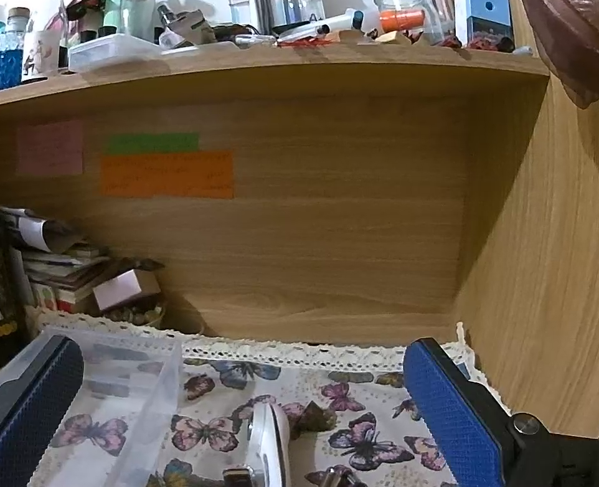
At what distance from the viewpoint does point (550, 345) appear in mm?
262

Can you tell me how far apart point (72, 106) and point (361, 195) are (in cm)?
38.8

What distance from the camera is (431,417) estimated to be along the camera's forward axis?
0.309ft

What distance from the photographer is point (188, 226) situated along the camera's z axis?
1.727 feet

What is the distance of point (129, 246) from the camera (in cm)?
53.8

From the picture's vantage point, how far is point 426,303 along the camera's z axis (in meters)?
0.532

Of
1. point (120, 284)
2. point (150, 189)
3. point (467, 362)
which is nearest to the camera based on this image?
point (467, 362)

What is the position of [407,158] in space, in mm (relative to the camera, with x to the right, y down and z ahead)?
(145, -110, 486)

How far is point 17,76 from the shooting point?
0.308 metres

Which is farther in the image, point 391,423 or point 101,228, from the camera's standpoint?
point 101,228

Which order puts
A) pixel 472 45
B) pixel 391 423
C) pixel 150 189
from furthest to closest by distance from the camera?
pixel 150 189
pixel 391 423
pixel 472 45

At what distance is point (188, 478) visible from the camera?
10.81 inches

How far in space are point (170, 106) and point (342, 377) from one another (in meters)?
0.418

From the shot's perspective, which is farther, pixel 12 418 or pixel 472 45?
pixel 472 45

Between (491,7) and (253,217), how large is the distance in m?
0.394

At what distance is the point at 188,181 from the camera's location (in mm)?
511

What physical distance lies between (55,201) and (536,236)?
2.125ft

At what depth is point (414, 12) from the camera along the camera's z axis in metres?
0.278

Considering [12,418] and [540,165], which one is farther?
[540,165]

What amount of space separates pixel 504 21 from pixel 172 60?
314 mm

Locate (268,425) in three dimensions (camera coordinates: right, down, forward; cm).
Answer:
(-2.3, 16.1, 31.4)

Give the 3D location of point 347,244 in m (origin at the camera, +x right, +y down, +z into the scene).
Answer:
(0.066, 0.001, 0.521)
